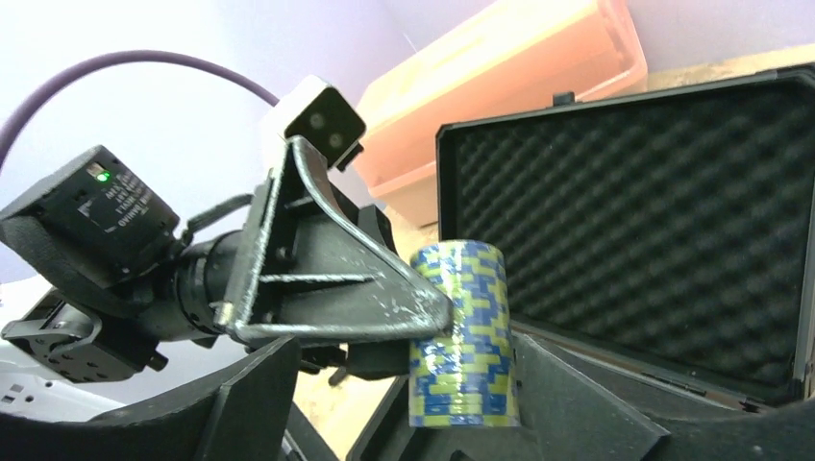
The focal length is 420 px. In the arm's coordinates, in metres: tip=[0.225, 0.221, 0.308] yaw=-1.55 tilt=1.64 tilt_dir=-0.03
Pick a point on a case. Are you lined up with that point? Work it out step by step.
Case: pixel (635, 194)
Where the gripper would land if lowered straight down: (408, 338)
Error right in the image: about 0.113 m
Error up in the image: about 0.184 m
Image right, in the arm's axes = (cos(yaw), sin(yaw)) = (cos(-1.55), sin(-1.55)) = (0.021, -1.000)
Image up, in the arm's axes = (-sin(yaw), cos(yaw)) = (1.000, 0.021)
Move = error right * image right + error up * image up = 0.113 * (0.021, -1.000) + 0.184 * (1.000, 0.021) = (0.186, -0.109) m
Goal = tip + move = (0.225, 0.221) + (0.186, -0.109) = (0.411, 0.112) m
Length of the move = sqrt(0.186^2 + (-0.109)^2) = 0.216 m
Lined up (within 0.02 m)? 0.216 >= 0.02, so no
